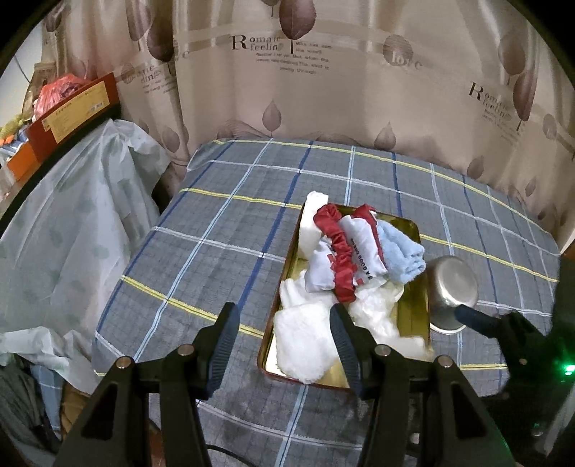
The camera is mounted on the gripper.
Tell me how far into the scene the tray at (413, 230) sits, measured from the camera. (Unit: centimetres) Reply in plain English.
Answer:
The depth of the tray at (413, 230) is 28.0 centimetres.
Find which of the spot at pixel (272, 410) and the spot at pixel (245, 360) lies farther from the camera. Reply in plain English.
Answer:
Given the spot at pixel (272, 410) and the spot at pixel (245, 360), the farther one from the lens is the spot at pixel (245, 360).
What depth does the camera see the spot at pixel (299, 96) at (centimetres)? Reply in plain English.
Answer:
The spot at pixel (299, 96) lies at roughly 42.1 centimetres from the camera.
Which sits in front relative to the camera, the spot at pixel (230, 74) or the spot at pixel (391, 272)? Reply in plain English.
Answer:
Between the spot at pixel (230, 74) and the spot at pixel (391, 272), the one more in the foreground is the spot at pixel (391, 272).
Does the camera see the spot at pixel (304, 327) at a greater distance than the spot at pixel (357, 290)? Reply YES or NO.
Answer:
NO
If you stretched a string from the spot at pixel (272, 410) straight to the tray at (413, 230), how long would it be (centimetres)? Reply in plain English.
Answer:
The Euclidean distance from the spot at pixel (272, 410) to the tray at (413, 230) measures 29.9 centimetres.
